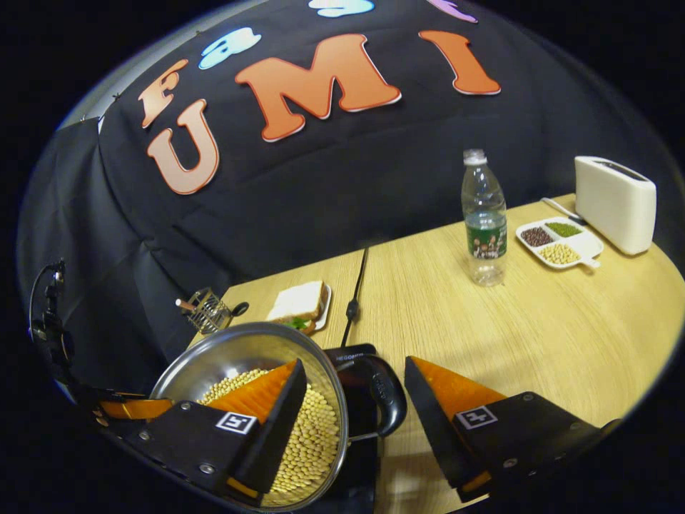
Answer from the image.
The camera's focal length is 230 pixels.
Along the camera's viewing axis, the point at <453, 204> is 57.9 cm out.
From where the picture was taken, the point at <390, 338> is about 31.6 cm away.
The depth gap between the point at <277, 387> and the farther point at <155, 233> is 53.4 cm.
Between the point at <479, 209> and the point at <410, 185>, the more distant from the lens is the point at <410, 185>.
